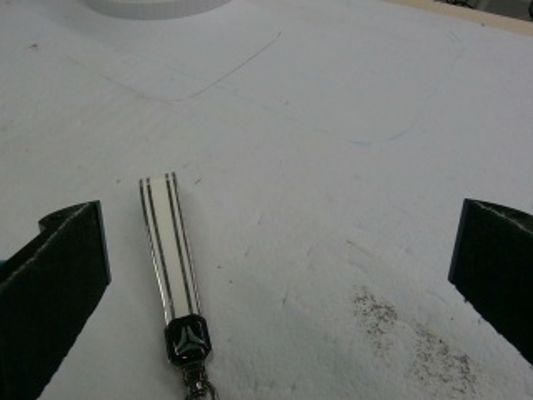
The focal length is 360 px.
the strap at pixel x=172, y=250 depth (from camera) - 15.6 cm
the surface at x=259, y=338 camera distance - 14.0 cm
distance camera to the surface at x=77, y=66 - 26.9 cm
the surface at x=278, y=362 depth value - 13.5 cm
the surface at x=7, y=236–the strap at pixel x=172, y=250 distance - 8.6 cm
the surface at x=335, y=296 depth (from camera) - 15.3 cm
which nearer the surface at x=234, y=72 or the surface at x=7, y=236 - The surface at x=7, y=236
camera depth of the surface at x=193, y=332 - 13.2 cm
